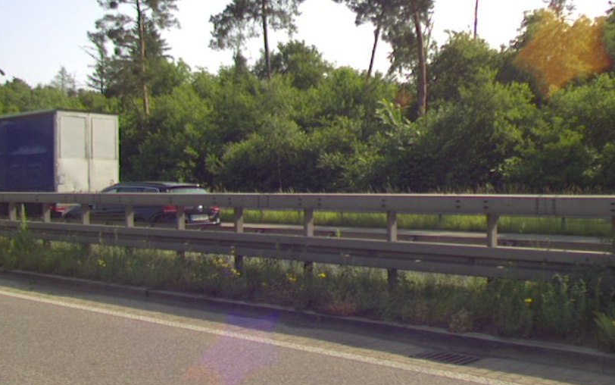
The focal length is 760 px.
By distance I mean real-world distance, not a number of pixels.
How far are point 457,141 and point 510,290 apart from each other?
29357 mm

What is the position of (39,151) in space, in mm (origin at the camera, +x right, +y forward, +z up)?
(-9394, 26495, 1391)

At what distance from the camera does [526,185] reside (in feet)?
113

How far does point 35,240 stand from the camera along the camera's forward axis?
13.1m

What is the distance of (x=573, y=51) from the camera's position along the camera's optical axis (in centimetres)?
4537

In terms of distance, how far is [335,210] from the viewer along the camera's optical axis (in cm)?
927

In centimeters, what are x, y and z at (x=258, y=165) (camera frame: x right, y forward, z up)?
(-281, 4365, 153)

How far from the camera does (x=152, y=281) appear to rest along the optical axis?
9.99 metres

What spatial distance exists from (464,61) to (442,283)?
4160 cm

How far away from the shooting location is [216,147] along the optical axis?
5316 cm

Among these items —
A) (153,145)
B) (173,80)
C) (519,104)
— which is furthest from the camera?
(173,80)

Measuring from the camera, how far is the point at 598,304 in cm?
656

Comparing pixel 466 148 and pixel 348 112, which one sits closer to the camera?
pixel 466 148

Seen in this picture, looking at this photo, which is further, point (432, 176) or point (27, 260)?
point (432, 176)

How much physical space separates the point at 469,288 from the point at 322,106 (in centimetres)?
4102

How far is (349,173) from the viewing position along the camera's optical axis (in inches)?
1570

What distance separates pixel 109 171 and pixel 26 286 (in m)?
13.4

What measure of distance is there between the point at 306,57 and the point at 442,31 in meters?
21.4

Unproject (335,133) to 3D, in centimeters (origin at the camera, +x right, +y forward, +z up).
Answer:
(162, 4348, 332)

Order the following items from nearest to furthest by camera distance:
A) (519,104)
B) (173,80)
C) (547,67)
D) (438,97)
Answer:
(519,104)
(547,67)
(438,97)
(173,80)

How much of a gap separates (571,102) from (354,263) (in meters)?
30.8

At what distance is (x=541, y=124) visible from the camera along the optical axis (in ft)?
113

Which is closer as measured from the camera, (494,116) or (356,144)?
(494,116)
